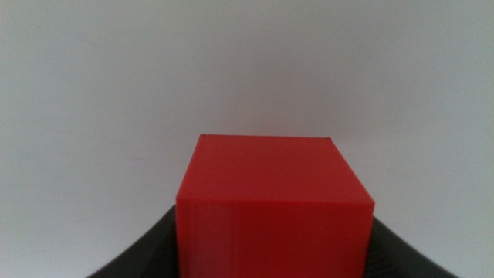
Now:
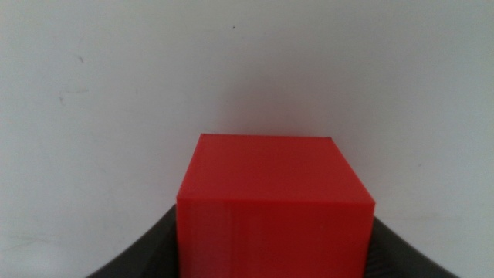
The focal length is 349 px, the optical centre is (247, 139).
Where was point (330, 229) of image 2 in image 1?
moved
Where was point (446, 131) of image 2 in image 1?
out of view
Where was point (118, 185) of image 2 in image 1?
out of view
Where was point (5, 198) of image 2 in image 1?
out of view
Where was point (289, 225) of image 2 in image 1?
moved
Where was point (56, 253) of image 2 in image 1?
out of view
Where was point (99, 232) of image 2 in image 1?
out of view
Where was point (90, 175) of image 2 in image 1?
out of view
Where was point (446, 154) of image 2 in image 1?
out of view
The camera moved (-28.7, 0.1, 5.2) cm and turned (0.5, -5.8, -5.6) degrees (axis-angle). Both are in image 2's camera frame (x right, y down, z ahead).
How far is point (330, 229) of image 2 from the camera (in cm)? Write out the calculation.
Same point in image 1: it moved, so can't triangulate
Depth by eye ≈ 9.5 cm
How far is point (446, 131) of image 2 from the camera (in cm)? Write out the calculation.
Same point in image 1: out of view, so can't triangulate
Depth by eye ≈ 14.0 cm
